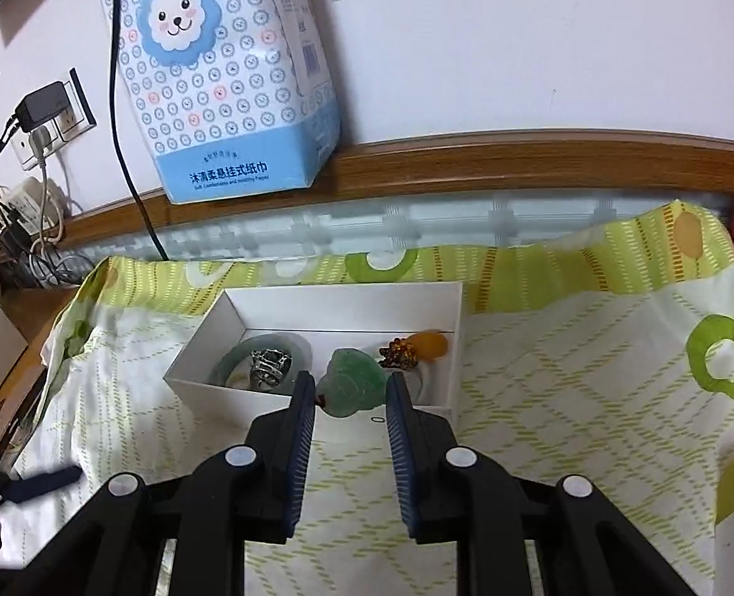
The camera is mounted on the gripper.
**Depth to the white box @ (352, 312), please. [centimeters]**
27.2 cm.

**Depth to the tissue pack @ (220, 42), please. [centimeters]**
20.5 cm.

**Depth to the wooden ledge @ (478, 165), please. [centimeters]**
26.7 cm.

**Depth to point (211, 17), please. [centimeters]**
18.9 cm.

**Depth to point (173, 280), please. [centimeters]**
39.2 cm.

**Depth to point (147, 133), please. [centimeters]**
26.4 cm.

